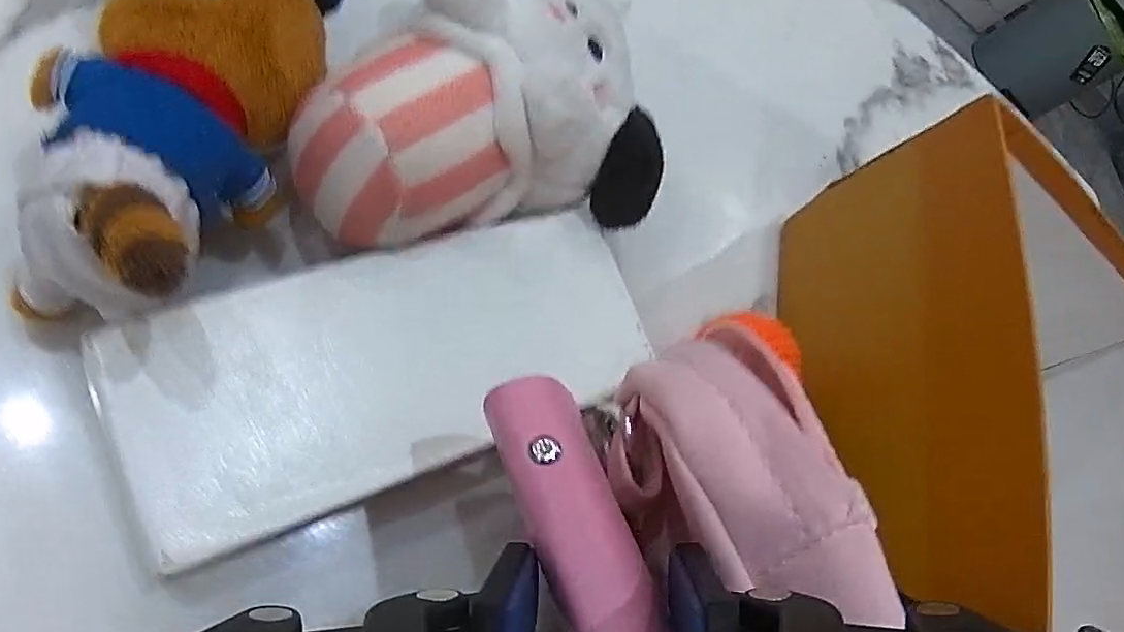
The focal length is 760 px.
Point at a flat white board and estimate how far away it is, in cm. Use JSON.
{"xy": [319, 404], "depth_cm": 16.6}
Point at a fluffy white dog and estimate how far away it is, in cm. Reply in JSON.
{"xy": [525, 94], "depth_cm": 18.3}
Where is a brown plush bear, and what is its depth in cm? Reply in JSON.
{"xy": [184, 104], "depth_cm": 14.2}
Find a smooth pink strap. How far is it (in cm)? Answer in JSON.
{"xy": [577, 517], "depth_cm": 13.5}
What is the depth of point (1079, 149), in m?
1.831
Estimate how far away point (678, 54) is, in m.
0.316
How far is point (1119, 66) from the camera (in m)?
1.342
